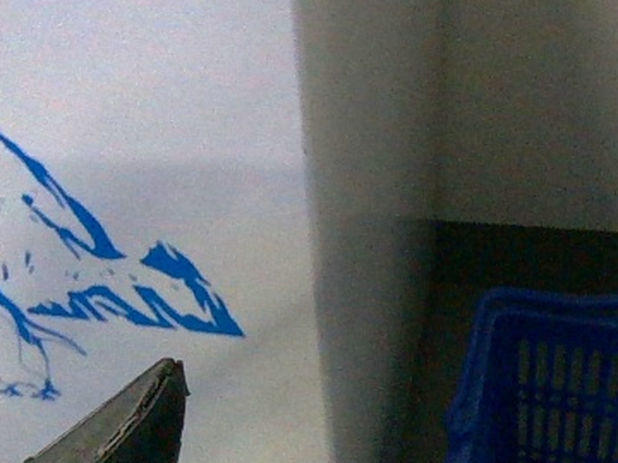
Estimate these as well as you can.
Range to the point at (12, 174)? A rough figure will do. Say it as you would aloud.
two hundred ninety-five millimetres
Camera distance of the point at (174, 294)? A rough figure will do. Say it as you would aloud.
three hundred fourteen millimetres
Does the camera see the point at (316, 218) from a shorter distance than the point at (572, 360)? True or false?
true
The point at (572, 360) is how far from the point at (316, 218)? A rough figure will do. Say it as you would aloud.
three hundred seventy-nine millimetres
